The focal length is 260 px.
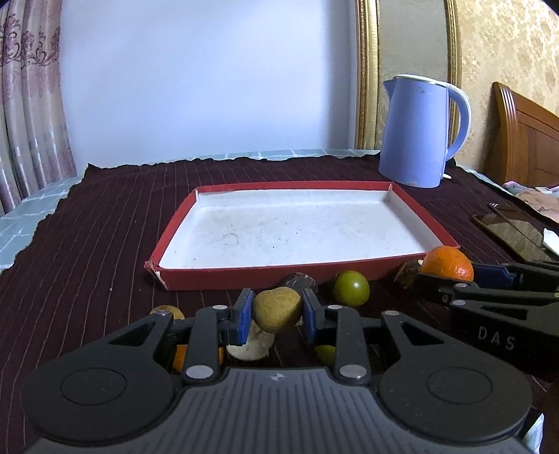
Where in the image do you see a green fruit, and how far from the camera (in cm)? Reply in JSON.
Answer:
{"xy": [350, 288], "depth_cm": 20.7}

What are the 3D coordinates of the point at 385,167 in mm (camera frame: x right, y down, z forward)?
(232, -141, 515)

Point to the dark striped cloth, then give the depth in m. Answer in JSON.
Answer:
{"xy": [104, 244], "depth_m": 0.303}

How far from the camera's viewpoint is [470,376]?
0.046 metres

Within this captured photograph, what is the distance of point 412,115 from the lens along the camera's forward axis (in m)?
0.426

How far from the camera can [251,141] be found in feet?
2.946

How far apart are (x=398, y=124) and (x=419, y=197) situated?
0.157m

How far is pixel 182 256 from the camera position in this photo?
27.8cm

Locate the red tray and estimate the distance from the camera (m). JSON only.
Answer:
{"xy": [244, 276], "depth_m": 0.223}

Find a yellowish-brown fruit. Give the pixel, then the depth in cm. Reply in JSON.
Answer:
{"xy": [277, 309], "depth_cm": 13.1}

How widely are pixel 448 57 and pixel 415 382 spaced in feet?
3.381

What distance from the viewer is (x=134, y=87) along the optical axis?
759 mm

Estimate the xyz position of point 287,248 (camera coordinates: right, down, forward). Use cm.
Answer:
(1.1, 1.8, 29.4)

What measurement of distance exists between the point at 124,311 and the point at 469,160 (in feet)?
3.884

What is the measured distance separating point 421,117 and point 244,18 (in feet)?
2.223

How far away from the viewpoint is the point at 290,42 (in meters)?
0.710

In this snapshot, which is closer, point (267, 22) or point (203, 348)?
point (203, 348)

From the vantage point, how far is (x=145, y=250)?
29.3 cm

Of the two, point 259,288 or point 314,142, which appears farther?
point 314,142

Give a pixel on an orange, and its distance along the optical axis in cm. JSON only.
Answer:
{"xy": [447, 263], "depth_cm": 15.1}

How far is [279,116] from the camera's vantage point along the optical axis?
0.852m

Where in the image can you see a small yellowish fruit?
(177, 312)

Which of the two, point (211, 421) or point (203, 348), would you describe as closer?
point (211, 421)
